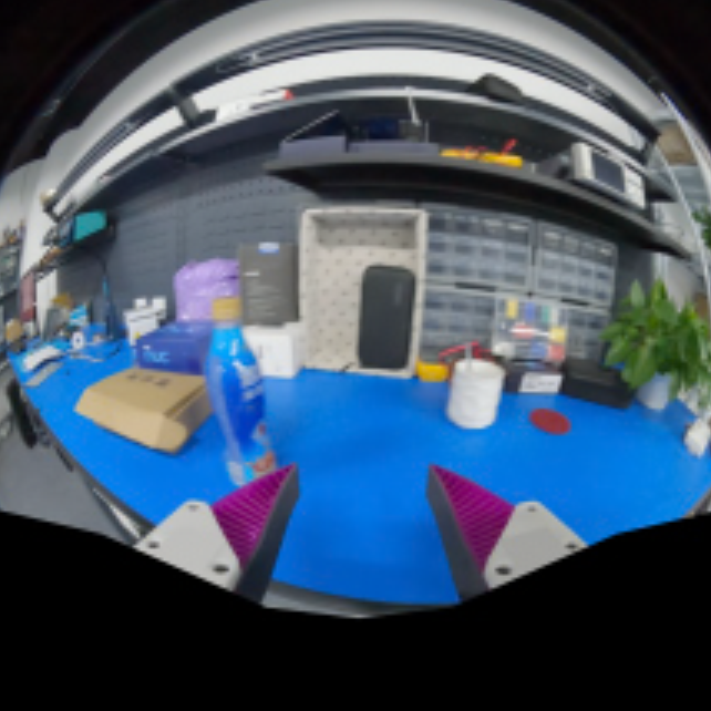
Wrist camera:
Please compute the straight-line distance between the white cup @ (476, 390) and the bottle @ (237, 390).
~328 millimetres
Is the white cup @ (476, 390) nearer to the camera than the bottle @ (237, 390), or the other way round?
That would be the bottle.
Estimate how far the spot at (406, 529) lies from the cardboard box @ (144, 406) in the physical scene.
approx 382 millimetres
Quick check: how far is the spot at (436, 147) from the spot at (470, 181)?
They're about 104 millimetres apart.
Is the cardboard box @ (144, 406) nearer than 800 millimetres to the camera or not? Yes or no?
yes
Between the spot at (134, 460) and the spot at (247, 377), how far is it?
Looks like 263 millimetres.
